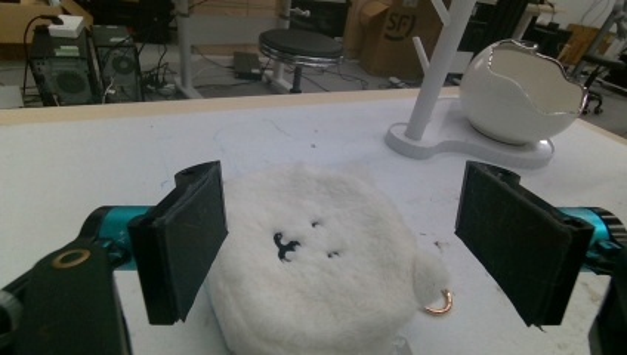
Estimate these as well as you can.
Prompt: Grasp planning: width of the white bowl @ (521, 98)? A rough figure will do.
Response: about 0.12 metres

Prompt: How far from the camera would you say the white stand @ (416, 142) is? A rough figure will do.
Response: about 0.36 metres

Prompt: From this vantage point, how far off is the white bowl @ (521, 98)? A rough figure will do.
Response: about 0.34 metres

